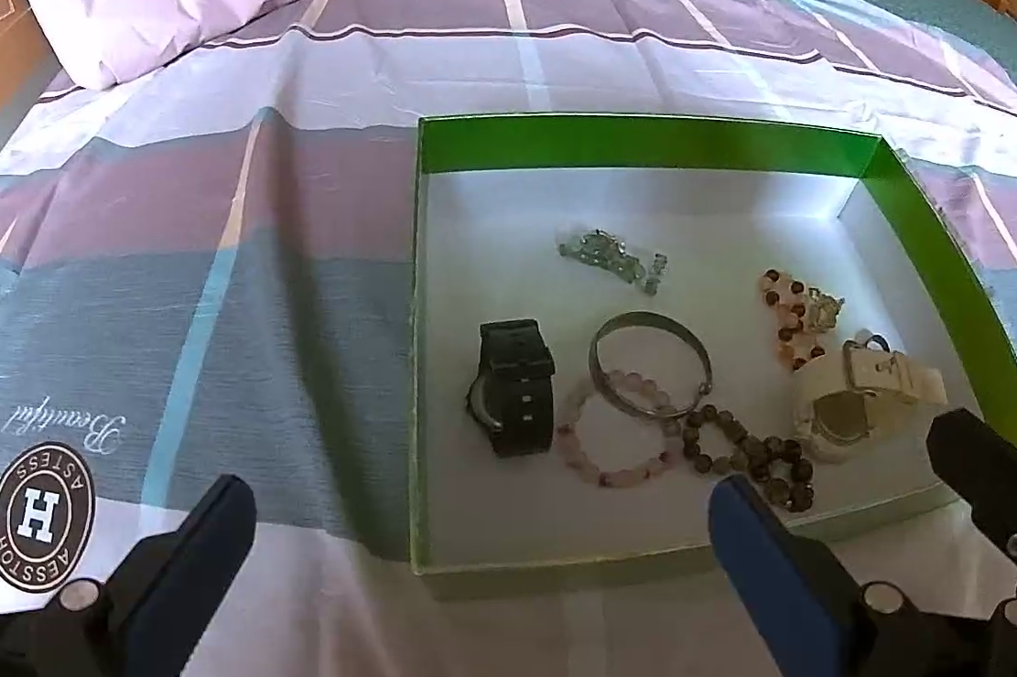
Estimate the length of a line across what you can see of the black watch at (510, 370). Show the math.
True span ≈ 5.0 cm
Opposite edges: (509, 457), (511, 320)
Apparent span = √((511 − 509)² + (457 − 320)²) = 137 px
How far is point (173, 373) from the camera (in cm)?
25.6
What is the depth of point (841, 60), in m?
0.46
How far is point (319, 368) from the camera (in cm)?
25.6
